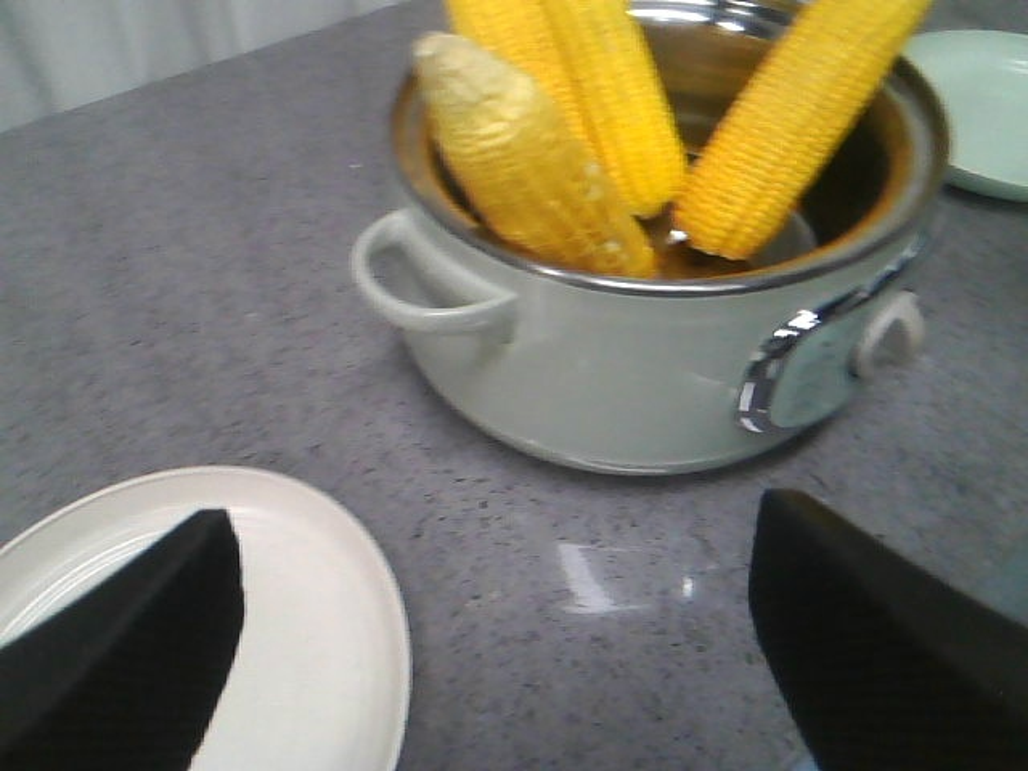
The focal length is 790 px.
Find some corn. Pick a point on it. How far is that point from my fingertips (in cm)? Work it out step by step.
Where the fingertips would meet: pixel (498, 546), depth ≈ 12.0 cm
Corn: pixel (815, 81), depth ≈ 34.1 cm
Forward = object depth − fingertip depth = 34.1 − 12.0 = 22.1 cm
Right of the fingertips ≈ 13.5 cm
Down from the fingertips ≈ -14.4 cm
Distance = √(forward² + right² + down²) = √(22.1² + 13.5² + (-14.4)²) = 29.6 cm
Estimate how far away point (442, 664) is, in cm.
32.1
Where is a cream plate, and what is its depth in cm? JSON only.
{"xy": [315, 691], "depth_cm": 30.7}
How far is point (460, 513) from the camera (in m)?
0.368
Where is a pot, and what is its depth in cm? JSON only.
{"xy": [601, 373], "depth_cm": 30.4}
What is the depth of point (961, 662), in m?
0.073
